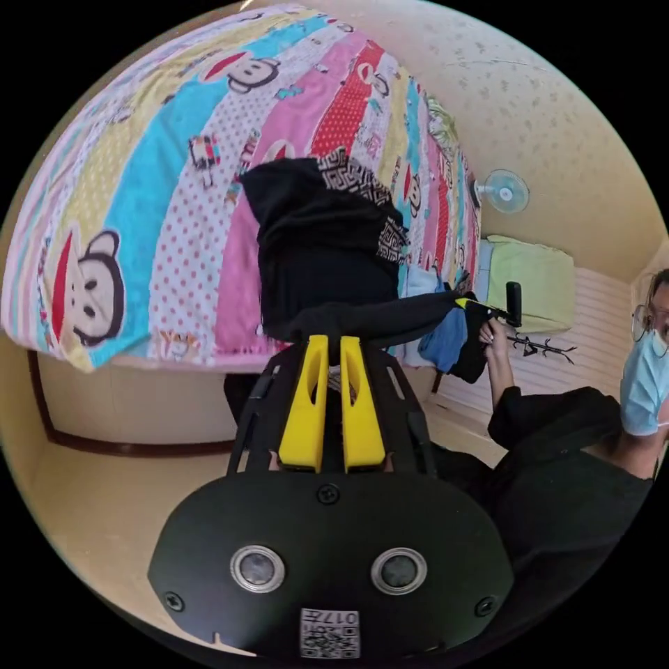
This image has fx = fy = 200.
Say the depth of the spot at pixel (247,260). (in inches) 9.9 in
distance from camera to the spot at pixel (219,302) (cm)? 23.8 cm
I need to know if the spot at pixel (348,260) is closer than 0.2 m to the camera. no
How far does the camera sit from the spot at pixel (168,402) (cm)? 63.0 cm
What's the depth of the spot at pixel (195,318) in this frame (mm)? 218 mm
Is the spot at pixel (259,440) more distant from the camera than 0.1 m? no
